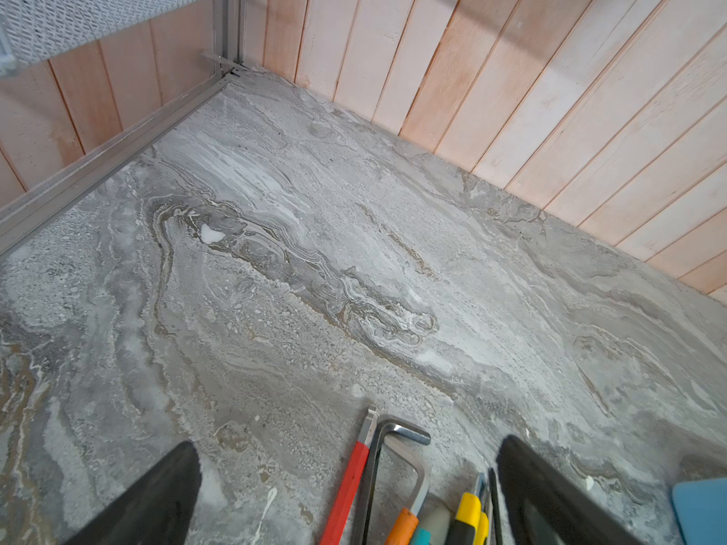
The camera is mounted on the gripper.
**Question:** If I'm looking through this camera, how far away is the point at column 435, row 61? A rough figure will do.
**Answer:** 45 cm

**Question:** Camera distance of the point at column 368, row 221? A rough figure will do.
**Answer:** 36 cm

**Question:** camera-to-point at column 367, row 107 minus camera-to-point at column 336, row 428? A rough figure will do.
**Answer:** 28 cm

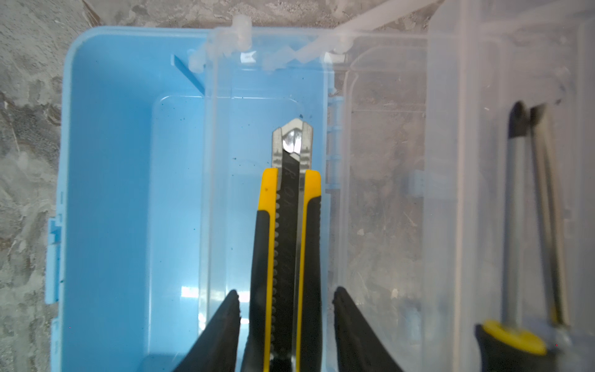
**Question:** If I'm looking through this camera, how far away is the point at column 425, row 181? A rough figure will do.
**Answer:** 18 cm

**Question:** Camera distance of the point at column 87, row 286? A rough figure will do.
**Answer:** 13 cm

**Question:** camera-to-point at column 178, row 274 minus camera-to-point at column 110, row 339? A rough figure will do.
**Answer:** 4 cm

